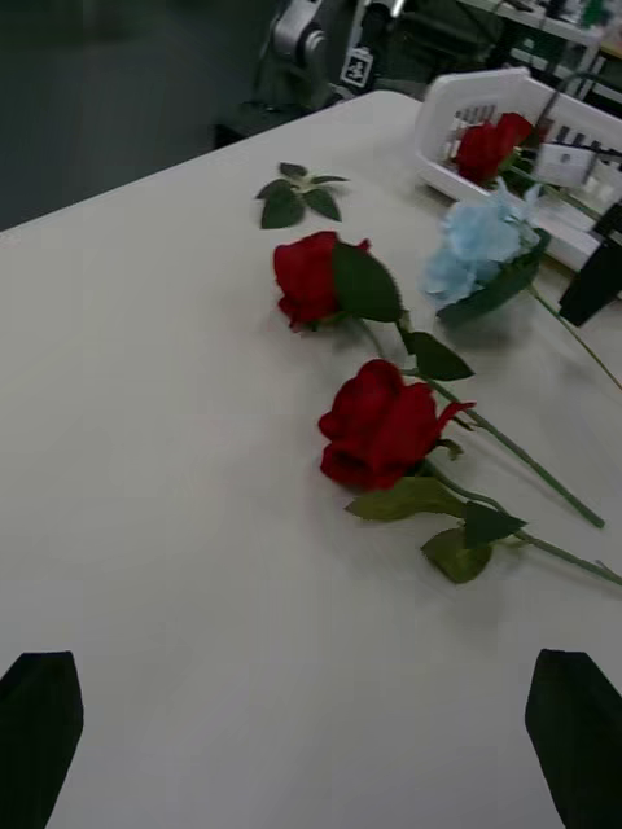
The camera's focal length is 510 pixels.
Q1. pos of the big green leaf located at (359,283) relative to cam, x forward, y right, z down, in inches
A1. (14.7, 1.5, -3.8)

Q2. Locate the red rose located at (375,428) in 3D relative to the camera. Output x, y, z in inches, where the axes are x forward, y right, z down.
A2. (11.4, 1.5, 0.3)

